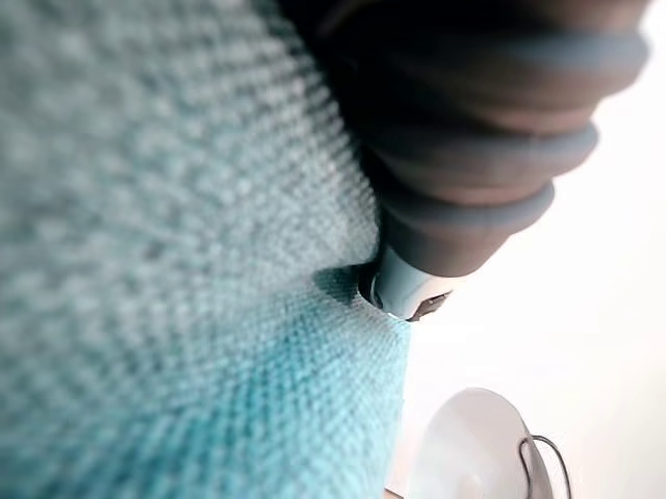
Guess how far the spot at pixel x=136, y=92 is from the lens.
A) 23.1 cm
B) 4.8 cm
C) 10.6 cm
B
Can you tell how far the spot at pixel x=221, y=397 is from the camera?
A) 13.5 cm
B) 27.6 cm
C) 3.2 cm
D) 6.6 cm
D
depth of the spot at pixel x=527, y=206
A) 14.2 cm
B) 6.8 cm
B
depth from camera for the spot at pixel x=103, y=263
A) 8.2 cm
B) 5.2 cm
B
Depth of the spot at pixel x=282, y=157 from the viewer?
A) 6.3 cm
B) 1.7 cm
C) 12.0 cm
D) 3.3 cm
A
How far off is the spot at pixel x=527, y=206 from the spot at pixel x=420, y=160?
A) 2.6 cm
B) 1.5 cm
A
